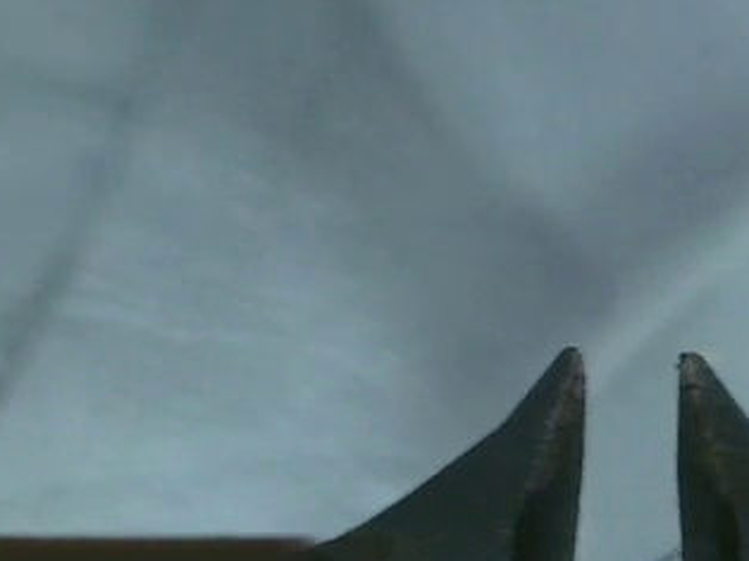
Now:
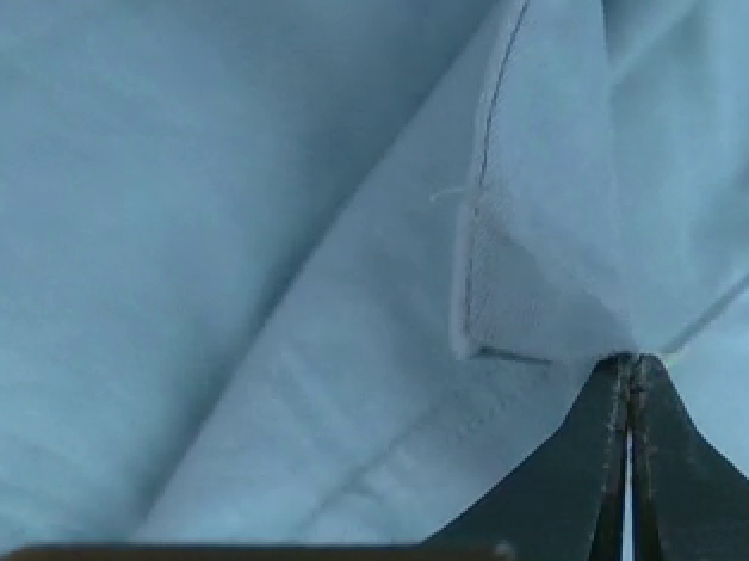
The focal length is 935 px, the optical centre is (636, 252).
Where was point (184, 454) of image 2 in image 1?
hidden
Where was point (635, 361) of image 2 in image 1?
on the gripper
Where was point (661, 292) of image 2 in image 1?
out of view
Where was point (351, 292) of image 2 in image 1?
hidden
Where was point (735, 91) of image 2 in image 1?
out of view
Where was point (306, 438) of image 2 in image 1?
hidden
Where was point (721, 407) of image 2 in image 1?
out of view
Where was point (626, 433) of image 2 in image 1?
on the gripper
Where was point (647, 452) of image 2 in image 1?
on the gripper
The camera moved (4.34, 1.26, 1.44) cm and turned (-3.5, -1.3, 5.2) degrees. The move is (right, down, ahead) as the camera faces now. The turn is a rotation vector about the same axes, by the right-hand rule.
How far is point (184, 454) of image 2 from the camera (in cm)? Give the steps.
In image 1: hidden, so can't triangulate
Depth ≈ 20.5 cm
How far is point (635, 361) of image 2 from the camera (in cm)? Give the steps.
In image 1: it moves with the camera, so can't triangulate
Depth ≈ 14.0 cm
